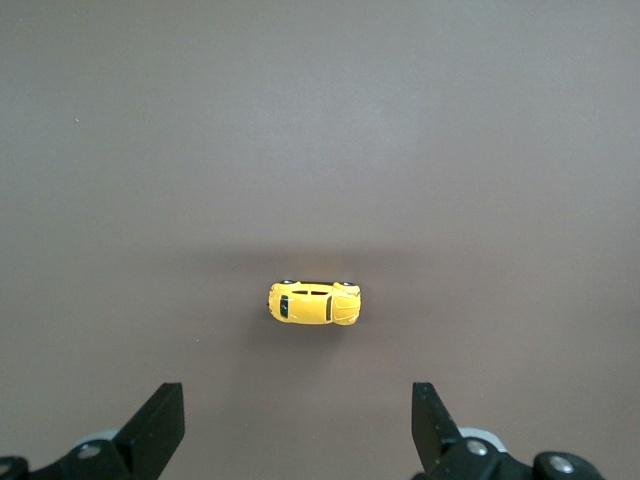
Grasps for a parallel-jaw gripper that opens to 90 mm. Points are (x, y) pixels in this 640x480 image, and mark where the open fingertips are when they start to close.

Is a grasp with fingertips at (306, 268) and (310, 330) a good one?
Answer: Yes

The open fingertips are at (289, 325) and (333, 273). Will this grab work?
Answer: Yes

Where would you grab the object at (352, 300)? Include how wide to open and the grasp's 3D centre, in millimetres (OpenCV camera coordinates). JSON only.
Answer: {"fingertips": [[311, 334], [317, 264]], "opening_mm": 84, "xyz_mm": [-10, 65, 451]}

